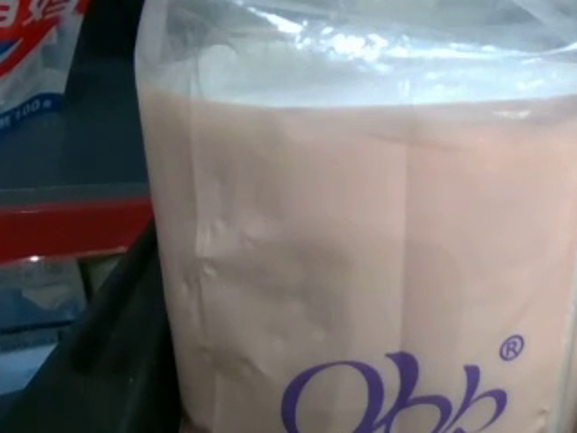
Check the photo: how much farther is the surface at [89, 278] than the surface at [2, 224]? 0.374 m
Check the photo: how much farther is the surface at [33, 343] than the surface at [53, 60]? 0.294 m
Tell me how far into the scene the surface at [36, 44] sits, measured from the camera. 0.348 m
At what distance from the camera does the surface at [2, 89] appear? 0.356 m
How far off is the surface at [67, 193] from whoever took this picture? 0.370 m
